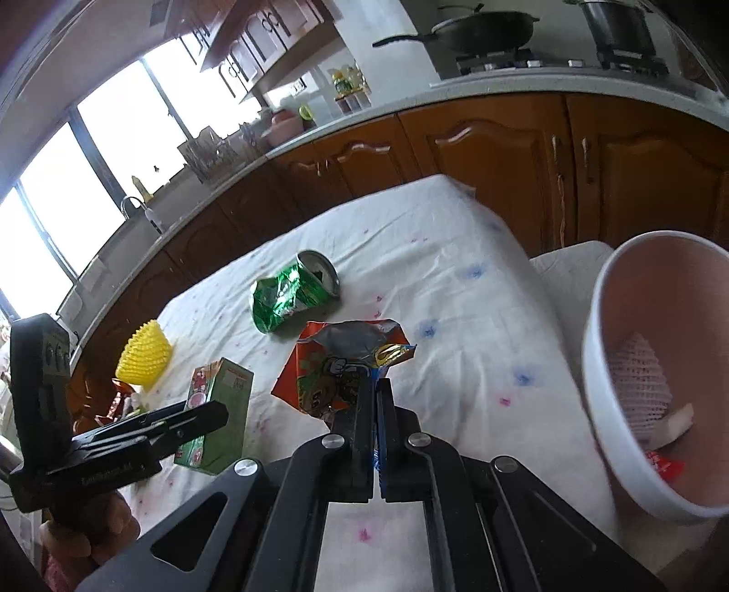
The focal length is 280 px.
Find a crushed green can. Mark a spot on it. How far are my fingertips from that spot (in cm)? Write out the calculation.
Where the fingertips would meet: at (372, 390), depth ≈ 12.9 cm
Crushed green can: at (307, 282), depth ≈ 23.2 cm
Forward = object depth - fingertip depth = 23.2 - 12.9 = 10.3 cm
Right of the fingertips ≈ -5.3 cm
Down from the fingertips ≈ -6.2 cm
Straight-line distance = √(forward² + right² + down²) = √(10.3² + (-5.3)² + (-6.2)²) = 13.1 cm
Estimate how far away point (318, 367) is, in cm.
12.2
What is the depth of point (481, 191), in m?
0.66
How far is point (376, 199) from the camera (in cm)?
37.4
